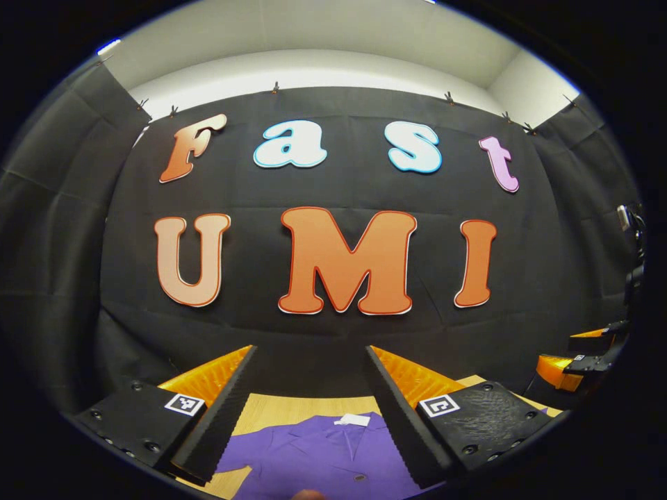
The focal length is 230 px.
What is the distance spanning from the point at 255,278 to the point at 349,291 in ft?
0.890

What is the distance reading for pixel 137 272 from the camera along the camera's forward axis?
0.588 metres

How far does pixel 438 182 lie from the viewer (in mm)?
660

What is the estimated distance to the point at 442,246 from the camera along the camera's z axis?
634 millimetres

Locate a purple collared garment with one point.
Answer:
(321, 455)

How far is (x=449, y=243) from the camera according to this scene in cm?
63.8

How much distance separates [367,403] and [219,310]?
60.5 centimetres

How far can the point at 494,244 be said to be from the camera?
2.163ft

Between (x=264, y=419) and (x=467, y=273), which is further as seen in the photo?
(x=467, y=273)

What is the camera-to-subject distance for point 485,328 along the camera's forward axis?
61.9 cm

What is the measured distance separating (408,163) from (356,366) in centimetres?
76.3

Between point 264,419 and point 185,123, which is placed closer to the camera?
point 264,419

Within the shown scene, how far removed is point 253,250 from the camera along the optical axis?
0.617 metres

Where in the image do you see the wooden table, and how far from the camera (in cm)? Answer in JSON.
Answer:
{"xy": [286, 405], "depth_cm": 55.1}

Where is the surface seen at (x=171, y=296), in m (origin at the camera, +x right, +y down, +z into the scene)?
(-0.538, 0.178, 0.583)

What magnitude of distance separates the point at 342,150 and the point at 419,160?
26.4cm

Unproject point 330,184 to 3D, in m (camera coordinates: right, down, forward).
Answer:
(-0.007, -0.226, 0.648)

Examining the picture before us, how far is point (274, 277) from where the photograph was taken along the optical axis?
615 mm
